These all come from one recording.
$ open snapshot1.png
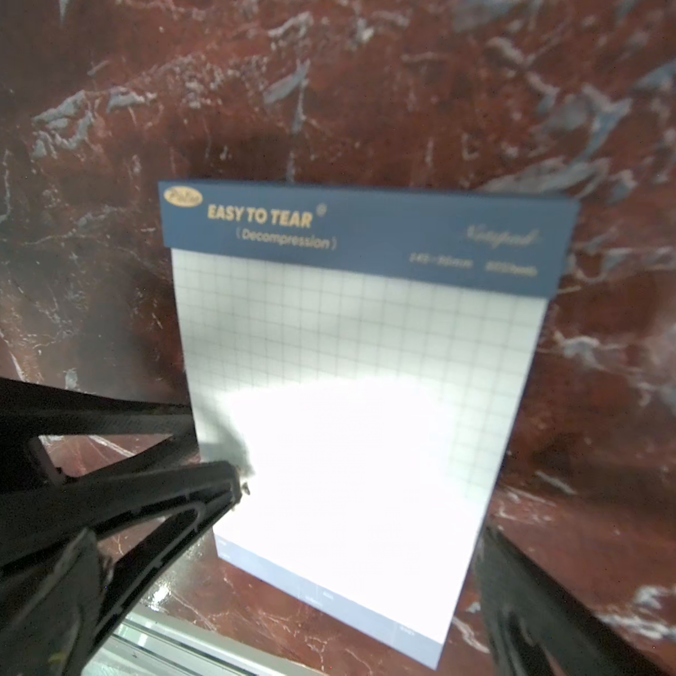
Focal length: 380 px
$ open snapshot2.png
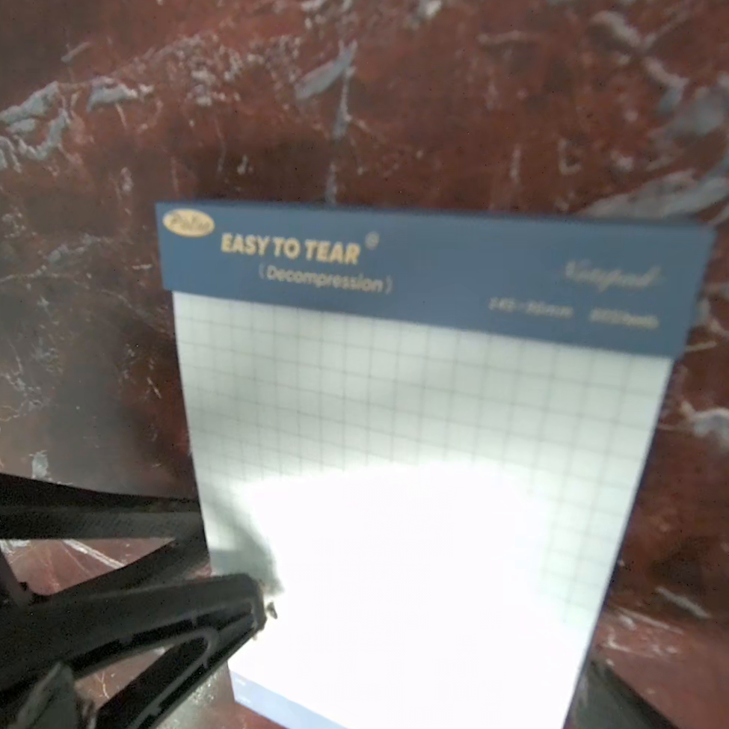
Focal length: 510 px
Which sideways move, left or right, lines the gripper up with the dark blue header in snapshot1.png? Right.
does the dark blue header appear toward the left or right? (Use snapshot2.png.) Right.
